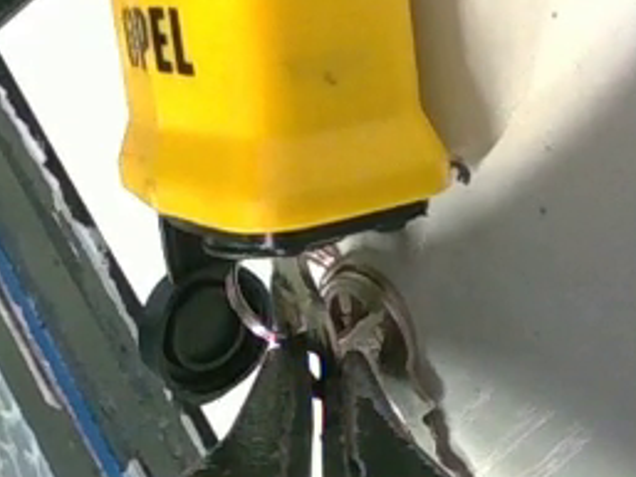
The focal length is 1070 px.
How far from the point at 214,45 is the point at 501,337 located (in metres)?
0.050

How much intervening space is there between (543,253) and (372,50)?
30 millimetres

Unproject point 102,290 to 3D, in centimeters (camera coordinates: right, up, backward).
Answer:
(-5.0, -1.2, -24.8)

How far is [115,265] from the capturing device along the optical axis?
0.238m

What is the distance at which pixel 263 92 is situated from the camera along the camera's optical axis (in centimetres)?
11.0

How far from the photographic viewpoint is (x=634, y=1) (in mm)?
99

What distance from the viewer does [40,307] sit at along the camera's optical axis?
294 mm

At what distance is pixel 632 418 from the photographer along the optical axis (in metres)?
0.117

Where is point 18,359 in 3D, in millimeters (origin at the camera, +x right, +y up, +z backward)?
(-90, -37, -323)

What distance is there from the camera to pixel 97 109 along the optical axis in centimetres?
21.7

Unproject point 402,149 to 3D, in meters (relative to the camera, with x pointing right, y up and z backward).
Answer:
(0.009, 0.010, -0.117)

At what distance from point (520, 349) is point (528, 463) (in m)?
0.016

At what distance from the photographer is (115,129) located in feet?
0.698

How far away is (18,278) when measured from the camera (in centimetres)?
30.1

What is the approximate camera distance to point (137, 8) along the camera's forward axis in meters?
0.130

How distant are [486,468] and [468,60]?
56 mm
